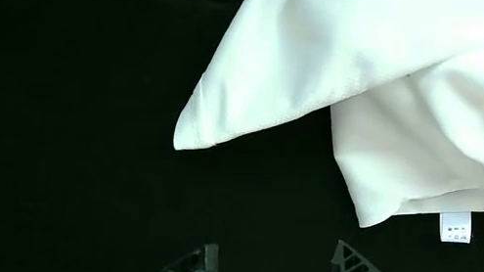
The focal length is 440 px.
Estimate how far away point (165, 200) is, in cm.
23.5
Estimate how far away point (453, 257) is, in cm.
25.9
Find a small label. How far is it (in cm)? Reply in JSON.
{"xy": [454, 228], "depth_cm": 24.7}
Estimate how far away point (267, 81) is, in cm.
19.9
